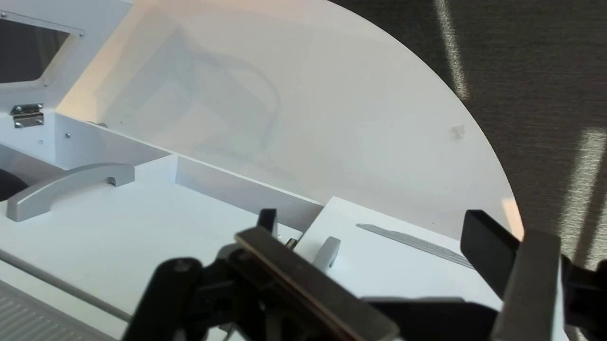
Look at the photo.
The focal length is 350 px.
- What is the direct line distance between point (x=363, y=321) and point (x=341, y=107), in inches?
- About 18.0 inches apart.
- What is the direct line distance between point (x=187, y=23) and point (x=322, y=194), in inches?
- About 13.6 inches apart.
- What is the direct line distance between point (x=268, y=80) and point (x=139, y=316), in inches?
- About 19.1 inches apart.
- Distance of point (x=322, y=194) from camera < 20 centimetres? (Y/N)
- N
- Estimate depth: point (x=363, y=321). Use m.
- It's 0.074 metres away.
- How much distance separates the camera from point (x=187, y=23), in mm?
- Somewhere near 549 millimetres.
